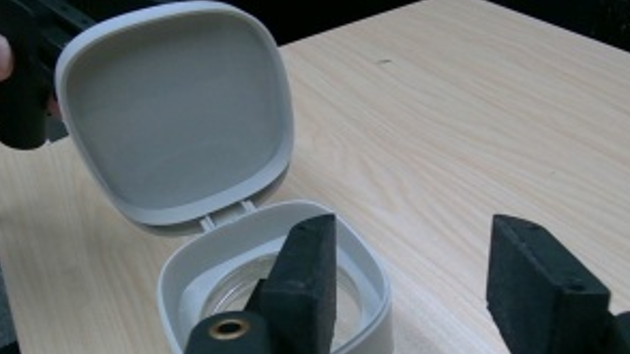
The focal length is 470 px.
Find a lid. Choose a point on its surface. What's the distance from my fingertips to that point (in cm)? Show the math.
Where the fingertips would meet: at (411, 250), depth: about 11.2 cm
Lid: at (172, 104), depth: about 16.4 cm
Forward = object depth - fingertip depth = 16.4 - 11.2 = 5.2 cm
Right of the fingertips: about -8.0 cm
Down from the fingertips: about -4.8 cm
Distance = sqrt(forward^2 + right^2 + down^2) = sqrt(5.2^2 + (-8.0)^2 + (-4.8)^2) = 10.7 cm
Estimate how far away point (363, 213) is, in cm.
33.6
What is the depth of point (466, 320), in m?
0.269
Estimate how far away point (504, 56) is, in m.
0.505
